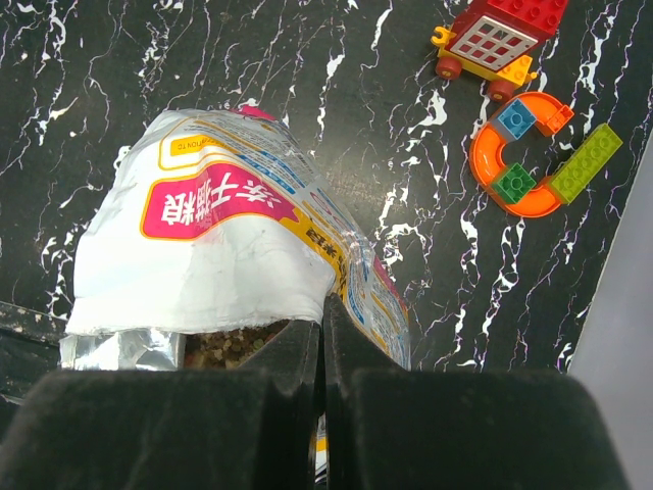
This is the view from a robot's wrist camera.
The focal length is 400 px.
Determine the additional camera distance of pixel (94, 34) over pixel (271, 228).
about 26.5 cm
Determine the additional camera distance of pixel (549, 160) over pixel (213, 236).
about 30.1 cm
Determine the additional camera distance of pixel (119, 201) over pixel (299, 253).
about 4.5 cm
Would you say pixel (65, 258) sits under 20 cm away from the camera? Write 1 for yes and 0 for no.
0
What's the as-the-crow-flies distance from pixel (299, 253) to pixel (271, 228)?
about 1.4 cm
